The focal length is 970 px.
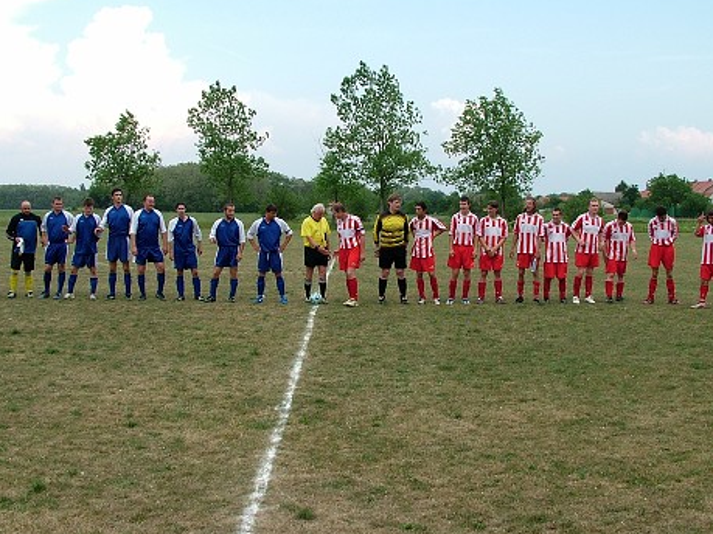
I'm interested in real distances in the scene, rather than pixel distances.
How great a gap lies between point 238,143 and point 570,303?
140 ft

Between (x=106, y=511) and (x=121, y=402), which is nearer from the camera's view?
(x=106, y=511)

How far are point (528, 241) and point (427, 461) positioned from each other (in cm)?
1058

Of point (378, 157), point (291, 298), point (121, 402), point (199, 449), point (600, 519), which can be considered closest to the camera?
point (600, 519)

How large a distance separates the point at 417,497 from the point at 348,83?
57284 millimetres

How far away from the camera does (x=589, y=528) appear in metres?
6.04

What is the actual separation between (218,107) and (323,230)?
4313 cm

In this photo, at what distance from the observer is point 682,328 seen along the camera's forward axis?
1453 centimetres

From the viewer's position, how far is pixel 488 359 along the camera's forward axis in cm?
1189

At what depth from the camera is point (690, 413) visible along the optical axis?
29.8 feet

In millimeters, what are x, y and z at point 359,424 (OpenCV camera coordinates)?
(26, 1390, 8590)

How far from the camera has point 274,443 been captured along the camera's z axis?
7.93m

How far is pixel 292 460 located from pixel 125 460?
129 cm

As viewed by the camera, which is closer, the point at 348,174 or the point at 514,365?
the point at 514,365

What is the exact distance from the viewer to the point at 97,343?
12.8m

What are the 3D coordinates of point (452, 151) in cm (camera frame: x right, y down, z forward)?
(602, -725, 6082)

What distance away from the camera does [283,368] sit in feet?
36.6

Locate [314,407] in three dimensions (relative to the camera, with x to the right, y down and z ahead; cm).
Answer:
(-40, 133, 920)

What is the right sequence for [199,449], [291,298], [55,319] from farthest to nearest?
1. [291,298]
2. [55,319]
3. [199,449]

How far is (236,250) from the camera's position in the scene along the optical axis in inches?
680

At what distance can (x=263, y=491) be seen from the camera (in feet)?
21.9

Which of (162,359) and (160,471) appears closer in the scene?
(160,471)

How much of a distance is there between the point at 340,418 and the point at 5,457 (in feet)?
9.49
